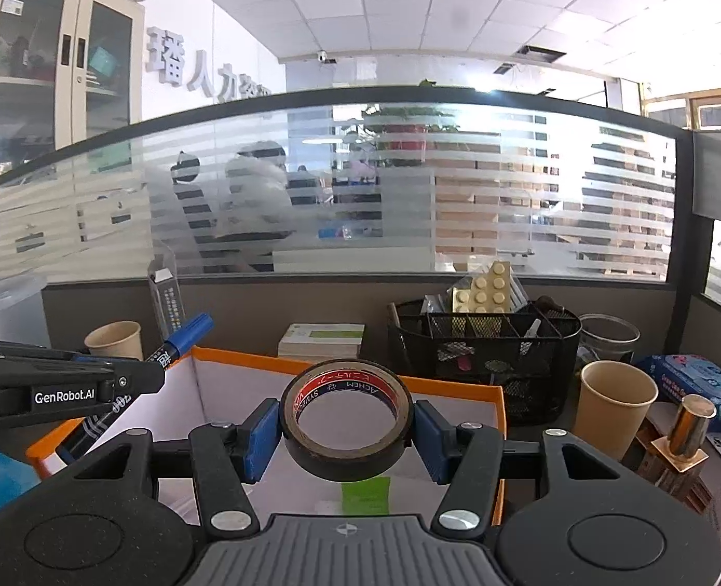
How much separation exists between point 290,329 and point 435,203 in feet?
0.74

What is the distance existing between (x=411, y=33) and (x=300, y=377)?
4.50 m

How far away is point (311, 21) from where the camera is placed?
10.192 ft

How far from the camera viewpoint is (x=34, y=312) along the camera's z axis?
360 mm

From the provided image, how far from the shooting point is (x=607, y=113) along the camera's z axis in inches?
14.36

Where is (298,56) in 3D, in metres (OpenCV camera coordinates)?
(-0.726, -2.945, 4.129)

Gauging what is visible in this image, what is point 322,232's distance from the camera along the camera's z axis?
448 millimetres

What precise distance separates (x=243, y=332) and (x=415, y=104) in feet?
1.15

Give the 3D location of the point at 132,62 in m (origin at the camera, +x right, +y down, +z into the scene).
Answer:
(-0.856, -0.908, 1.105)

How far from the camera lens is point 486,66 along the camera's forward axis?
13.967 ft

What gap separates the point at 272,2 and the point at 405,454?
11.813 ft

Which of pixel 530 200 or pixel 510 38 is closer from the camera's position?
pixel 530 200

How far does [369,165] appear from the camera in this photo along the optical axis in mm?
419

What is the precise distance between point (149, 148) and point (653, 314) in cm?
71.0

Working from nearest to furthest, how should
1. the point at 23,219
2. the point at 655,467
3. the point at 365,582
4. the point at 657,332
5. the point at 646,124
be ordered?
the point at 365,582
the point at 655,467
the point at 646,124
the point at 657,332
the point at 23,219

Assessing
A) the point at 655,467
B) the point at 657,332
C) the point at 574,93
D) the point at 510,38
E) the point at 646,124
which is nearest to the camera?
the point at 655,467

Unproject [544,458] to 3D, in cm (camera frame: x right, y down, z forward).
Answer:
(4.2, 3.7, 7.5)

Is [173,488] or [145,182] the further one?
[145,182]

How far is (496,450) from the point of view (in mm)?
80

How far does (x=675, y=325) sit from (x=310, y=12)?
3746 millimetres

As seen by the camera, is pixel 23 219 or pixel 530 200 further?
pixel 23 219

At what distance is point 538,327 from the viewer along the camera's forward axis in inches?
15.41

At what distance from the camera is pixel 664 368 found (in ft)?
1.08
